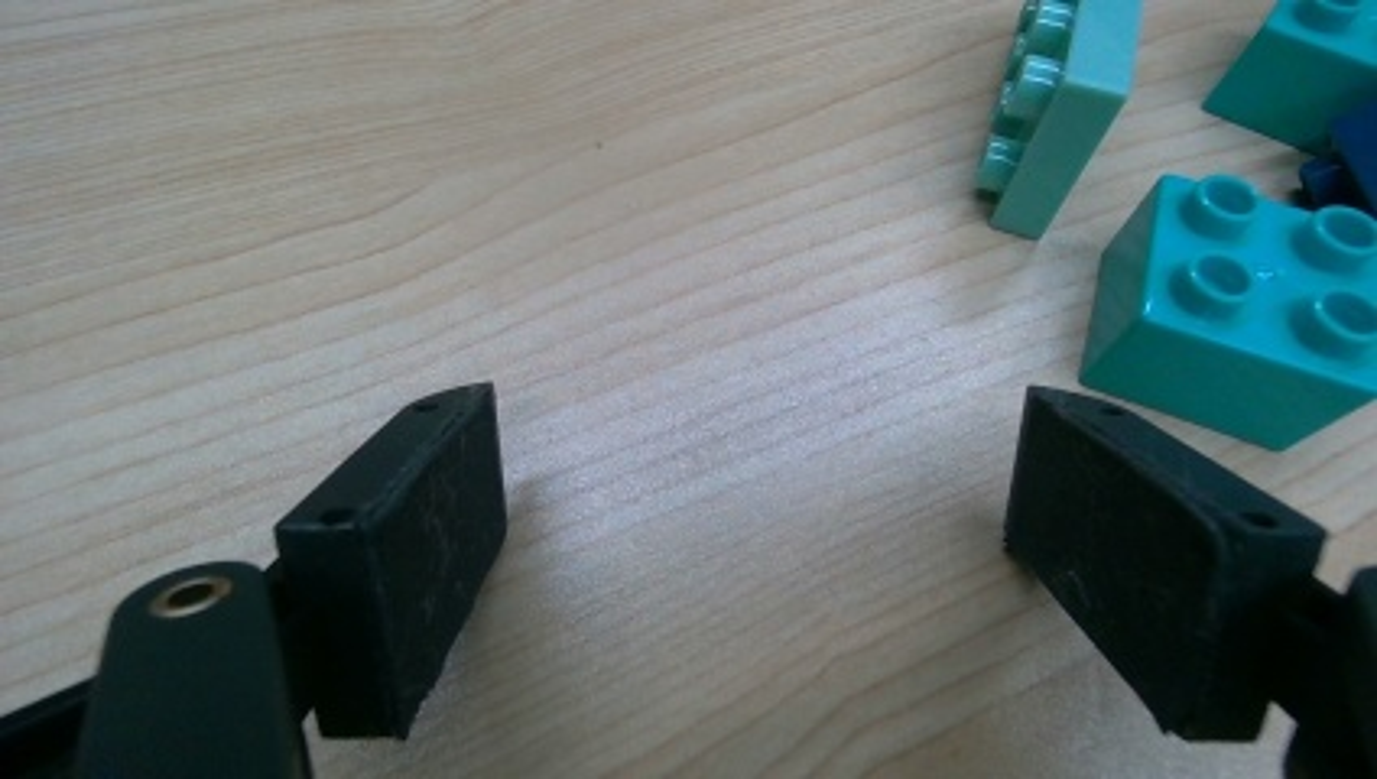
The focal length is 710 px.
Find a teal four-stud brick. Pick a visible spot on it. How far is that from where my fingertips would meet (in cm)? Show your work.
Where the fingertips would meet: pixel (749, 437), depth: about 11.4 cm
Teal four-stud brick: pixel (1242, 306), depth: about 9.8 cm
Forward = object depth - fingertip depth = 9.8 - 11.4 = -1.6 cm
Right of the fingertips: about 6.8 cm
Down from the fingertips: about -1.9 cm
Distance = sqrt(forward^2 + right^2 + down^2) = sqrt((-1.6)^2 + 6.8^2 + (-1.9)^2) = 7.2 cm
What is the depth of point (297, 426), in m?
0.112
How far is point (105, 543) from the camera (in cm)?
10.2
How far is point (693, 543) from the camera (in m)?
0.103
